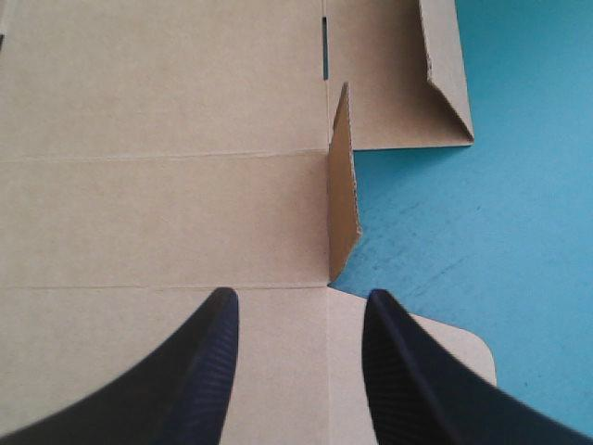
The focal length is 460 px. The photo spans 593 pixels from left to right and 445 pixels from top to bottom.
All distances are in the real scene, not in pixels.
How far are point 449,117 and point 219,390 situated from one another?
0.934 ft

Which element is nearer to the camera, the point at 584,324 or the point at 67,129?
the point at 584,324

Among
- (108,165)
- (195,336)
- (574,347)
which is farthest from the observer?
(108,165)

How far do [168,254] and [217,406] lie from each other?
0.736 feet

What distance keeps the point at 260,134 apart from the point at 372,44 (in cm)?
11.3

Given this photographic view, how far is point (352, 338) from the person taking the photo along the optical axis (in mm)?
286

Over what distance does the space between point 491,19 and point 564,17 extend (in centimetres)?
5.5

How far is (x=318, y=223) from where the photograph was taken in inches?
12.30

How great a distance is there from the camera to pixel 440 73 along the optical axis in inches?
11.18

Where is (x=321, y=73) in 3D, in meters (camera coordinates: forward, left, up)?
(0.352, -0.020, 0.098)

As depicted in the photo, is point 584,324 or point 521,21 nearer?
point 584,324

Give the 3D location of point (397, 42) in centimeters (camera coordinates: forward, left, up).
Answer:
(35.5, -7.8, 12.3)

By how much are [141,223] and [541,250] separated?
0.878 ft

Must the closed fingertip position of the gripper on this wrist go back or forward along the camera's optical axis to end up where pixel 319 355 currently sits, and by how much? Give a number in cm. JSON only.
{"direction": "forward", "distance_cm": 16.2}

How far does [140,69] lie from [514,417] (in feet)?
1.178

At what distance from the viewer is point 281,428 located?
27.2cm

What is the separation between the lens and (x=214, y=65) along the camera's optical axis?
0.360 m

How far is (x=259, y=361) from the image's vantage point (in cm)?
28.5

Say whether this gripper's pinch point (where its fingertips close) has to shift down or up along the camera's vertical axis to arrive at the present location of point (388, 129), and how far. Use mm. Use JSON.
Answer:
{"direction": "up", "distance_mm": 84}

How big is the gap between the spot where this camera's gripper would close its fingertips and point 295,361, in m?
0.175

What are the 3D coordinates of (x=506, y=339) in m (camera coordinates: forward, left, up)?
(0.281, -0.128, -0.085)

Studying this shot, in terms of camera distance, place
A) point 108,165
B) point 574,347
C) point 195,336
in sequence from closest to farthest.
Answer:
point 195,336 → point 574,347 → point 108,165

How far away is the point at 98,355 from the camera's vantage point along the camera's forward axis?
0.293 meters

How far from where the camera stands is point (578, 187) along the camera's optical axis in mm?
311

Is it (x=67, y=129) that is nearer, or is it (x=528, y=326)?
(x=528, y=326)

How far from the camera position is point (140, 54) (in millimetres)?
367

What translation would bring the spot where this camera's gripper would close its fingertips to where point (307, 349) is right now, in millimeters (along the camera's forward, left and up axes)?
(163, -6, -61)
